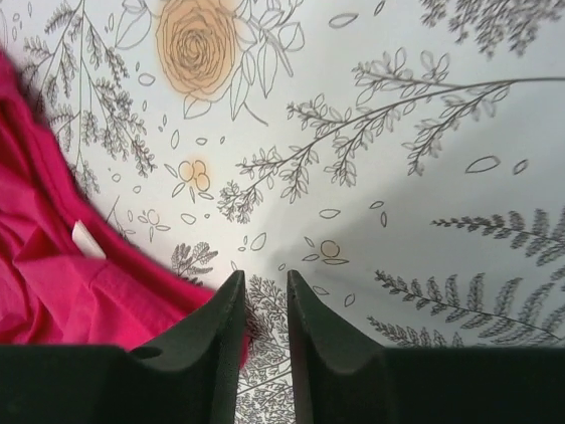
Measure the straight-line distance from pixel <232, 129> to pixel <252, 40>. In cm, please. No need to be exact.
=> approximately 3 centimetres
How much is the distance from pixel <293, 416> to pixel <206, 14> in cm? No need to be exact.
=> approximately 18 centimetres
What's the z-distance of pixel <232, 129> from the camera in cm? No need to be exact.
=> approximately 15 centimetres
